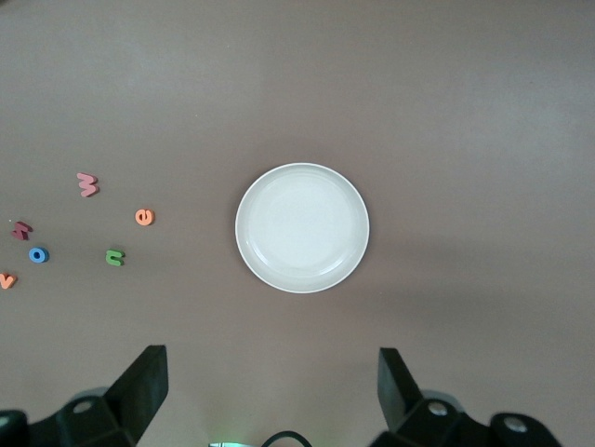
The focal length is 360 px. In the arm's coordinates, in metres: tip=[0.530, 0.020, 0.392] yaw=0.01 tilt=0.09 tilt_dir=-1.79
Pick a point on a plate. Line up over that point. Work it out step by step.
Plate: at (302, 223)
Going straight down, the gripper lands at: (295, 213)
Offset right in the picture ≈ 0.011 m
Offset up in the picture ≈ -0.015 m
Picture right, in the arm's axes = (cos(yaw), sin(yaw)) = (cos(0.01), sin(0.01)) = (1.000, 0.010)
Picture up, in the arm's axes = (-sin(yaw), cos(yaw)) = (-0.010, 1.000)
Move = offset right * picture right + offset up * picture up = 0.011 * (1.000, 0.010) + (-0.015) * (-0.010, 1.000) = (0.011, -0.015) m
Goal = tip + move = (0.530, 0.020) + (0.011, -0.015) = (0.541, 0.005) m
Distance to move = sqrt(0.011^2 + (-0.015)^2) = 0.019 m
Lined up before the move (within 0.02 m)? 0.019 < 0.02, so yes
